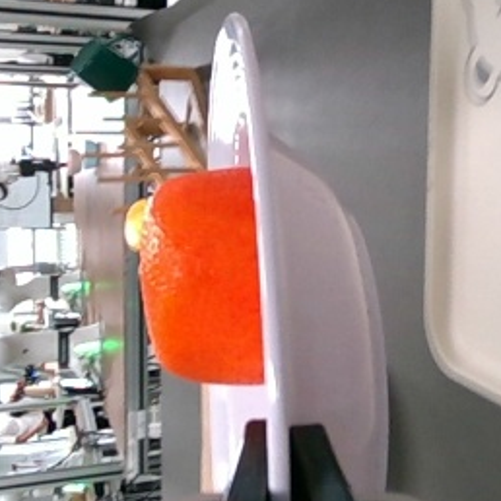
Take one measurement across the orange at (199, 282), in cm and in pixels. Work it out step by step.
Physical size ≈ 5.7 cm
Opposite edges: (193, 173), (206, 380)
Size in pixels = sqrt((206 - 193)^2 + (380 - 173)^2) = 207 px
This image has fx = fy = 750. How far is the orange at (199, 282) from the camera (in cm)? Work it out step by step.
Depth = focal length * physical size / size in pixels = 750 * 5.7 / 207 = 20.7 cm
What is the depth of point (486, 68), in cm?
39.8
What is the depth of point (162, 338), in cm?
20.2
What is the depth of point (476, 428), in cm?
41.7
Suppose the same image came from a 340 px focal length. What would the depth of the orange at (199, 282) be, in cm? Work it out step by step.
Depth = focal length * physical size / size in pixels = 340 * 5.7 / 207 = 9.4 cm
